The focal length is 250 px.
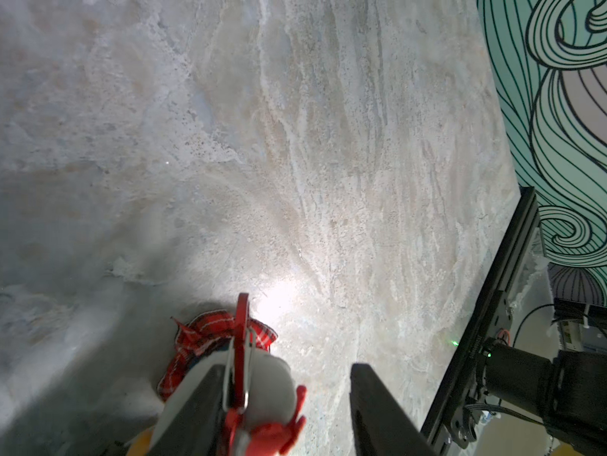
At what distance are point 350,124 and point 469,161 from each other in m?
0.21

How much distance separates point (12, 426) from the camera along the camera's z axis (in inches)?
3.84

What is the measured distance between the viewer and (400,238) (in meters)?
0.25

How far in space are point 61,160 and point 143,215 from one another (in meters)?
0.04

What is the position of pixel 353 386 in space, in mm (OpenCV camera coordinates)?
(18, 53, 92)

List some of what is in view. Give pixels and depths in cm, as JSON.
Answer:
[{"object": "red carabiner", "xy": [241, 336], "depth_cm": 8.9}]

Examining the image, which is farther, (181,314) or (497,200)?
(497,200)

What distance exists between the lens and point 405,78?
0.25m

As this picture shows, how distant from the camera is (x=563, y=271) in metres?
0.55

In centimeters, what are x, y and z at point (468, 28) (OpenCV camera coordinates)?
(19.6, -22.3, 31.9)

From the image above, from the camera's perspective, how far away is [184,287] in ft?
0.45

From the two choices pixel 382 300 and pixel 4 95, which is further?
pixel 382 300

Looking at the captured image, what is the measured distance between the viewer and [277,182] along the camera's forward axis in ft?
0.56

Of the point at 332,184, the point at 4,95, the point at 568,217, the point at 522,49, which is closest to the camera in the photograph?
the point at 4,95

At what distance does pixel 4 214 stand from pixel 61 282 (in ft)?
0.11

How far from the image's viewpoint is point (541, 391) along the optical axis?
295mm

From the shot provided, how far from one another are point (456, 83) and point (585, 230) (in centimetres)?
39.8

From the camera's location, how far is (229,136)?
0.15m
